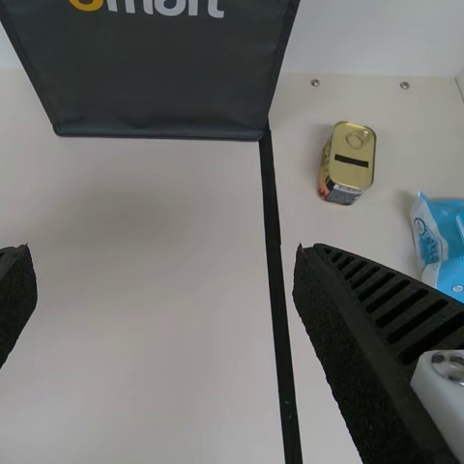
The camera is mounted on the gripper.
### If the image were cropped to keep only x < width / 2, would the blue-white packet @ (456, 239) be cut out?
yes

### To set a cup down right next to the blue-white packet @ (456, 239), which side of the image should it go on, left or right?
right

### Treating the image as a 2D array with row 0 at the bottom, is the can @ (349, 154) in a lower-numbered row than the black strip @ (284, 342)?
no

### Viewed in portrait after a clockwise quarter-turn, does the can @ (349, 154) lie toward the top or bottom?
bottom

